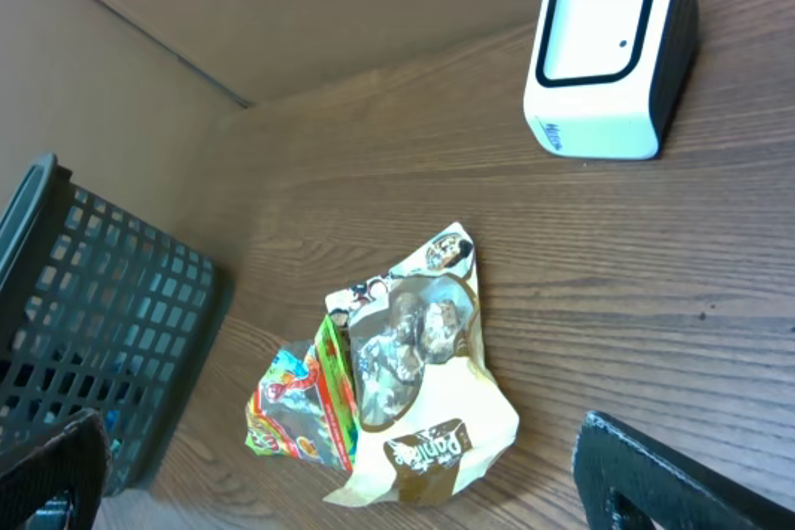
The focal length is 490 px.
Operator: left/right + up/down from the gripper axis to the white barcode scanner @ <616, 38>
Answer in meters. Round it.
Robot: right 0.18 and up 0.07
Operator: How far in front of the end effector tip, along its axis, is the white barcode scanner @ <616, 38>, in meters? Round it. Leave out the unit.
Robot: 0.27
